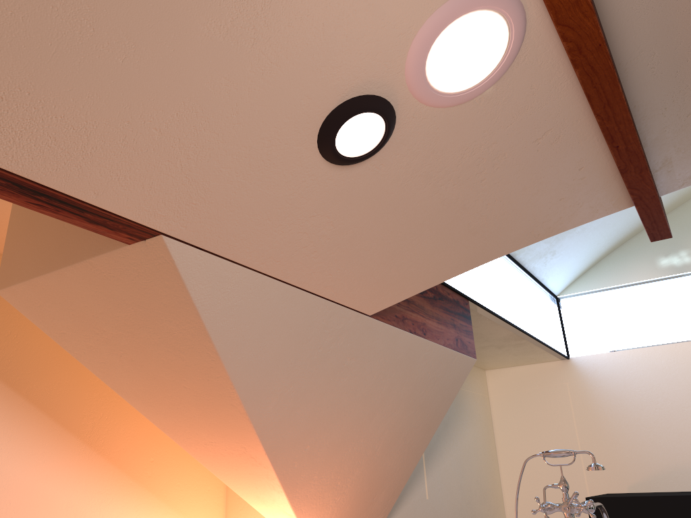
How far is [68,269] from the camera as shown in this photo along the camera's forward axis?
1.79m

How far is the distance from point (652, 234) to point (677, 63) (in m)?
1.18

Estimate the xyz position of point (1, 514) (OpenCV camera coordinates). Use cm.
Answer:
(-136, 91, 236)

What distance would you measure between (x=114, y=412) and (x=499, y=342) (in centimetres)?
294

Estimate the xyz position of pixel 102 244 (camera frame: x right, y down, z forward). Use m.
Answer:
(-0.70, -0.11, 1.71)

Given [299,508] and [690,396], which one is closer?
[299,508]

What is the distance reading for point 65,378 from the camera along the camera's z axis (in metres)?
2.71

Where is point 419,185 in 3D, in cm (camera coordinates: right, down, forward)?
(24, -32, 196)

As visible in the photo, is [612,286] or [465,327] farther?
[612,286]

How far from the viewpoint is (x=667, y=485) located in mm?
4811

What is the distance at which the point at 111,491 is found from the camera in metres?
2.78

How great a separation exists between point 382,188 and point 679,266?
4.34 m

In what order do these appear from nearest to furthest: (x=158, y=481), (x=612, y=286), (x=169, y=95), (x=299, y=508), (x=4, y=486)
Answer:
(x=169, y=95), (x=4, y=486), (x=299, y=508), (x=158, y=481), (x=612, y=286)

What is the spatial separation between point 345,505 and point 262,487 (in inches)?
24.6

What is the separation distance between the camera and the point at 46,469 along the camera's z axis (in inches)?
100

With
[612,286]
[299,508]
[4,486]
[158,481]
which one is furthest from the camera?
[612,286]

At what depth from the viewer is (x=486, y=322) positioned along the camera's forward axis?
406 cm

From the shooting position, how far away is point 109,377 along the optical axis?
7.21ft

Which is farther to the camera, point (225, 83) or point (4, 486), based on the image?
point (4, 486)

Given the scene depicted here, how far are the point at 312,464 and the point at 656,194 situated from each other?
1900mm

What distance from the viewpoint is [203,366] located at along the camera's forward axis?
6.53ft

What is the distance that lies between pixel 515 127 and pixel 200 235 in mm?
1064

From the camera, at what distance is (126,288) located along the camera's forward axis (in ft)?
5.85
